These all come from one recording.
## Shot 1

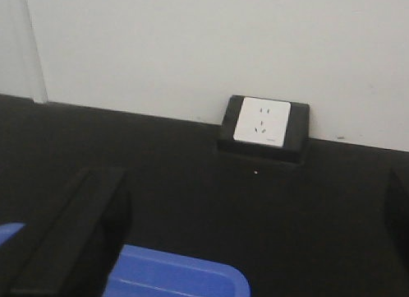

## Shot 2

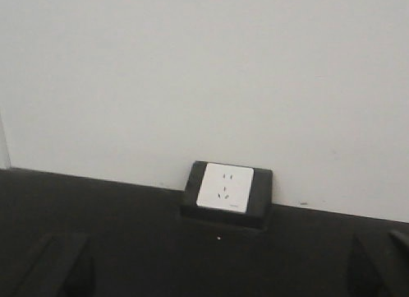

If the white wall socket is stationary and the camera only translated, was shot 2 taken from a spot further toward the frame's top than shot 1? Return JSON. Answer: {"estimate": "yes"}
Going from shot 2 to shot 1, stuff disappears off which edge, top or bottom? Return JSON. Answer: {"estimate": "top"}
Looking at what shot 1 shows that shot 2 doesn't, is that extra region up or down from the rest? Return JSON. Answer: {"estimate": "down"}
